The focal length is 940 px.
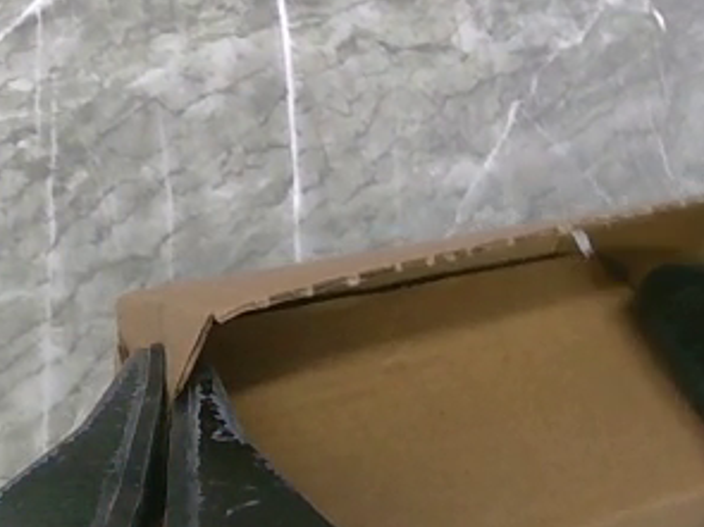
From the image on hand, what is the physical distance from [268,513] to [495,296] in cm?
11.5

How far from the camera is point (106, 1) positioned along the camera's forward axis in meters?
0.285

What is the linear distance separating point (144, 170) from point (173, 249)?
0.084 ft

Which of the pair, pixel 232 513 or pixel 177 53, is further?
pixel 177 53

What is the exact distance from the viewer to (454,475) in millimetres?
160

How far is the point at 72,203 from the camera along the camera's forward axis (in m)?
0.259

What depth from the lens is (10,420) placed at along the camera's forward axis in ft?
0.762

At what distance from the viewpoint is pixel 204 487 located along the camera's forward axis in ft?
0.295

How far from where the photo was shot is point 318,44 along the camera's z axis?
1.022ft

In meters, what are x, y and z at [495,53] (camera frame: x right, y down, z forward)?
(0.049, -0.074, 0.340)

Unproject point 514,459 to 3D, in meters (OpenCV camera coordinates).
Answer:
(0.027, 0.033, 0.164)

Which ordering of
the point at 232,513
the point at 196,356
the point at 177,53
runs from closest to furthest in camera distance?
the point at 232,513
the point at 196,356
the point at 177,53

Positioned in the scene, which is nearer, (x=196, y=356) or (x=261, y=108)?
(x=196, y=356)

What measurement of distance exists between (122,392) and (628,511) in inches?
3.42

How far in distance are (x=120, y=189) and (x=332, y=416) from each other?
130 millimetres

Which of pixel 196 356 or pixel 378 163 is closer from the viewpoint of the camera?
pixel 196 356

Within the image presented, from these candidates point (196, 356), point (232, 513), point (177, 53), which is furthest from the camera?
point (177, 53)

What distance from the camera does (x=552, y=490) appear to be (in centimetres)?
16.0

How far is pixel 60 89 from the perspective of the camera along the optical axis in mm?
269

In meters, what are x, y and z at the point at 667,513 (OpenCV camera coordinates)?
(0.051, 0.041, 0.162)

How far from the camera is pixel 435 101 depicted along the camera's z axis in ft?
1.057

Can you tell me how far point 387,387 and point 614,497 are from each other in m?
0.041
